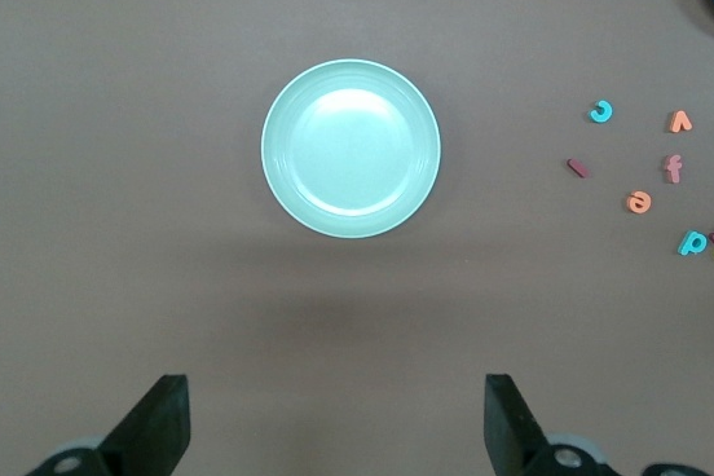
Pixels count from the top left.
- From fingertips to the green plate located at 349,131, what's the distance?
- about 42.8cm
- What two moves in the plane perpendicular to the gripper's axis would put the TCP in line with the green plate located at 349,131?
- 1.3cm to the left / 9.9cm up
